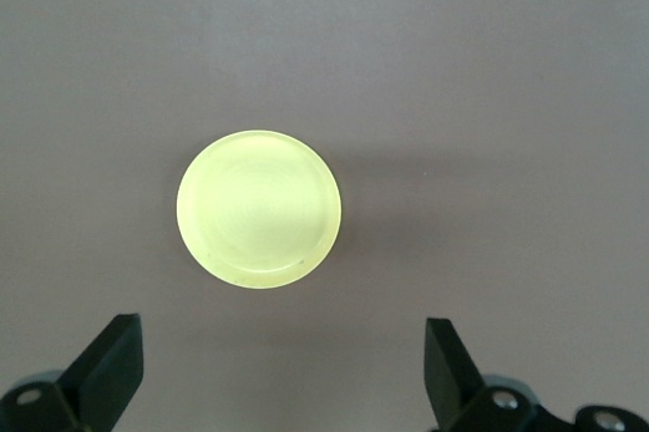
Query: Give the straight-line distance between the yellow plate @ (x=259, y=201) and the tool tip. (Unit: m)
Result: 0.401 m
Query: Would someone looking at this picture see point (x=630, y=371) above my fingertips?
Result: no
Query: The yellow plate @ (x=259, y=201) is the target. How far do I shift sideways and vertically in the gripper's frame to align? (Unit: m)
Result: 0.055 m to the left / 0.042 m down
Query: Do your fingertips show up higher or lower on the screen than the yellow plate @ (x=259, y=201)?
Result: lower
